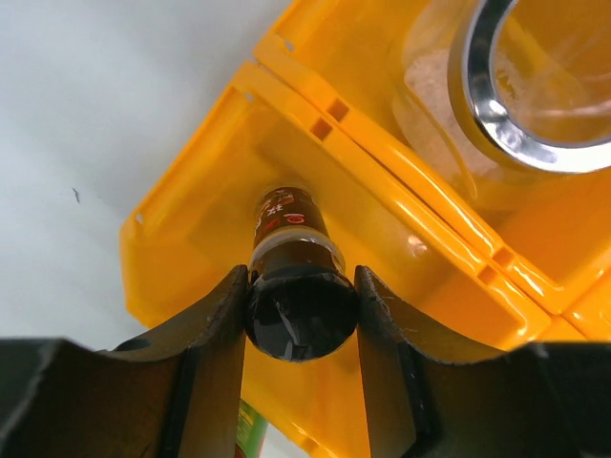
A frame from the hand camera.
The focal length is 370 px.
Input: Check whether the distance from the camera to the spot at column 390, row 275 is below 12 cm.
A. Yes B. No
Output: B
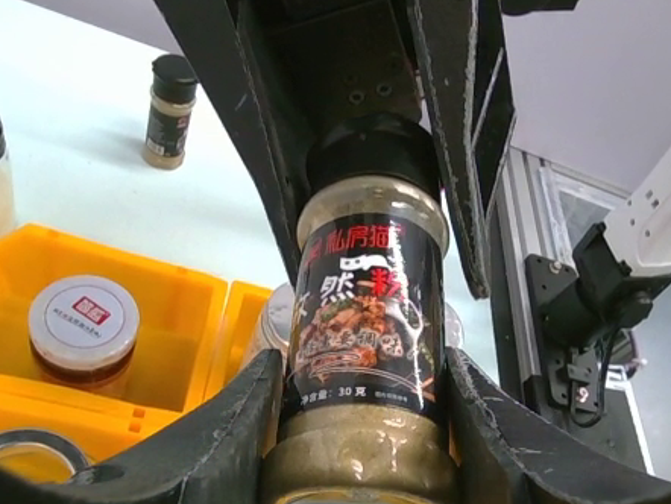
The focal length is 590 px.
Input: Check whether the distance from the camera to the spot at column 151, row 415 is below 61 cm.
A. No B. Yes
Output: B
